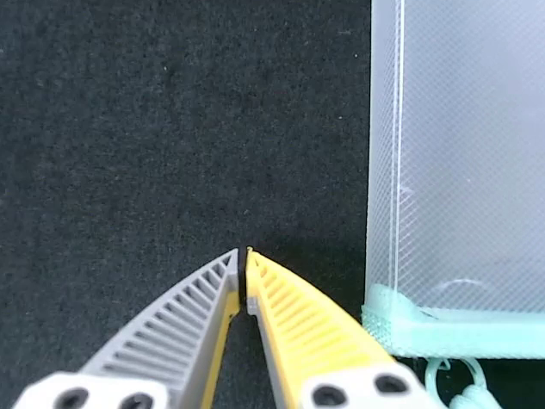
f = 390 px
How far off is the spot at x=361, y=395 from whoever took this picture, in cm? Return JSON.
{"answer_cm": 7.0}
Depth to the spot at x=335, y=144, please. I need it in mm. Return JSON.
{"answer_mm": 143}
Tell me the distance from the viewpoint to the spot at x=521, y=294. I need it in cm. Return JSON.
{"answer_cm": 13.5}
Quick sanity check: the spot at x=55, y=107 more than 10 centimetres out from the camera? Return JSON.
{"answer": true}
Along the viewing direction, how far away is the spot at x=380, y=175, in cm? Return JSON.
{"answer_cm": 13.9}
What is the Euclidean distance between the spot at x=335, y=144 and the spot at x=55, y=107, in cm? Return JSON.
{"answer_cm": 10.3}
